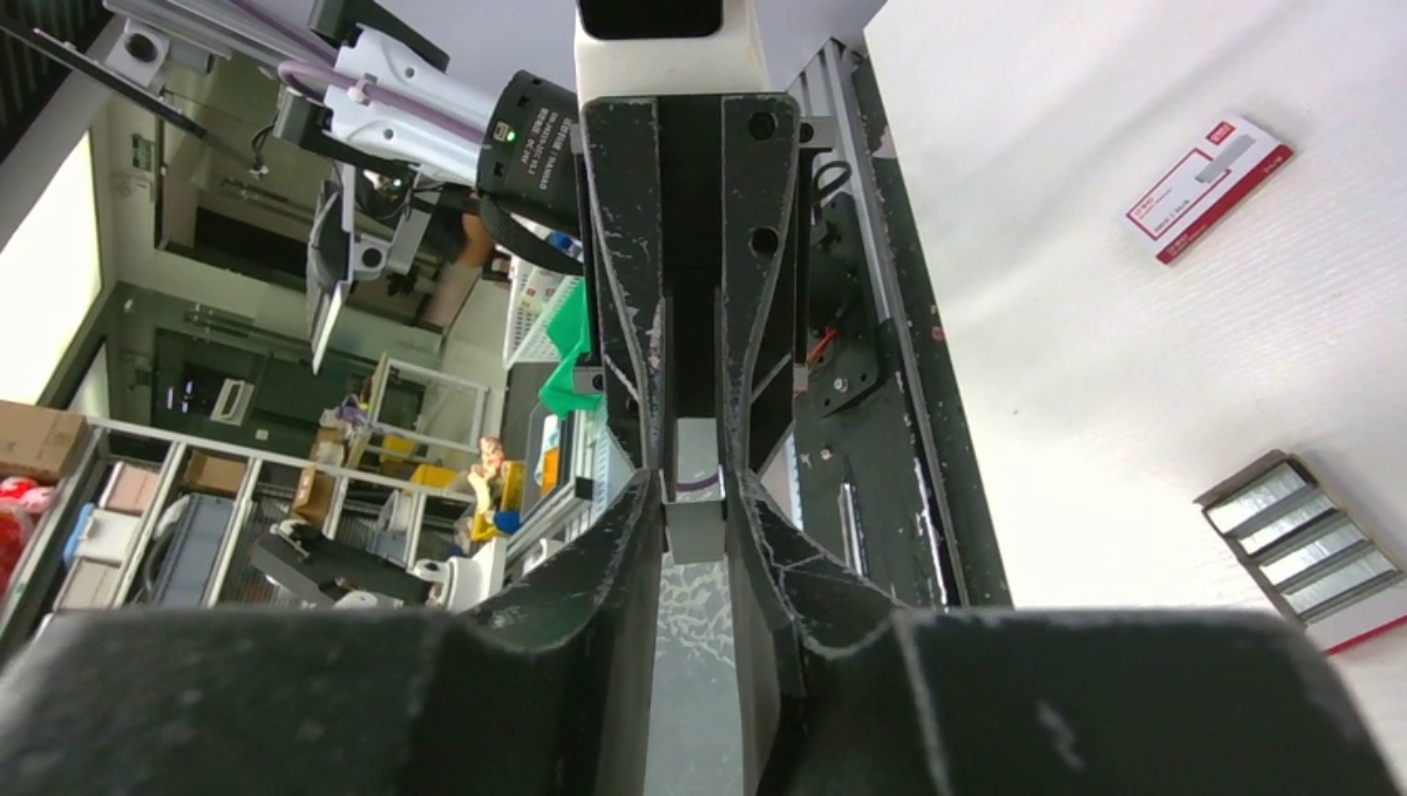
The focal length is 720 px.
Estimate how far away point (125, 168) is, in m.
4.180
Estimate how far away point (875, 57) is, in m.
0.646
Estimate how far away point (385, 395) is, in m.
5.035
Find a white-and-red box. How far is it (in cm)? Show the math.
Pixel: (1223, 166)
Endpoints: (1179, 154), (1230, 210)
Size in the image = √((1230 - 1179)² + (210 - 154)²) = 76 px
True size ≈ 3.8 cm
Depth = focal length × true size / size in the image = 720 × 3.8 / 76 = 36.0 cm
